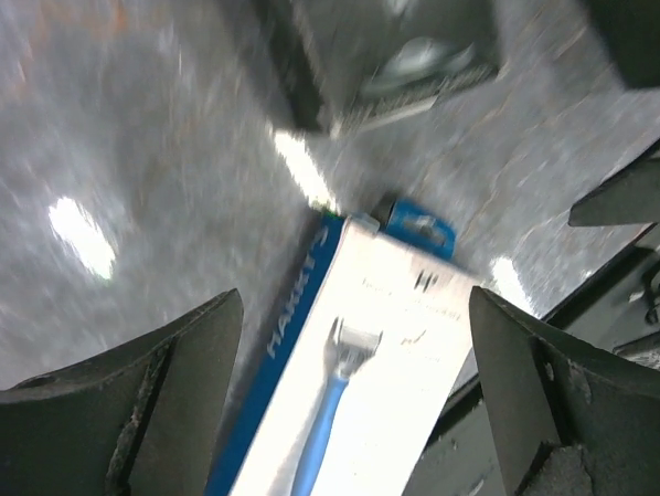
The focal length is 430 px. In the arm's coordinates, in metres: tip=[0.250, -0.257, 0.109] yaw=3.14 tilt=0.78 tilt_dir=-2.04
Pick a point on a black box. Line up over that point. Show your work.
Black box: pixel (369, 50)
Where the gripper would land: (283, 245)
Gap right in the picture ~ 0.027 m
Gap up in the picture ~ 0.092 m
Picture right, in the arm's axes = (cos(yaw), sin(yaw)) = (cos(3.14), sin(3.14)) = (-1.000, 0.002)
Picture up, in the arm's axes = (-sin(yaw), cos(yaw)) = (-0.002, -1.000)
Move = gap right * picture right + gap up * picture up = 0.027 * (-1.000, 0.002) + 0.092 * (-0.002, -1.000) = (-0.027, -0.092) m
Target = tip + move = (0.250, -0.257) + (-0.027, -0.092) = (0.223, -0.349) m
Distance to move = sqrt((-0.027)**2 + (-0.092)**2) = 0.096 m
Lined up already (within 0.02 m)? 0.096 >= 0.02, so no
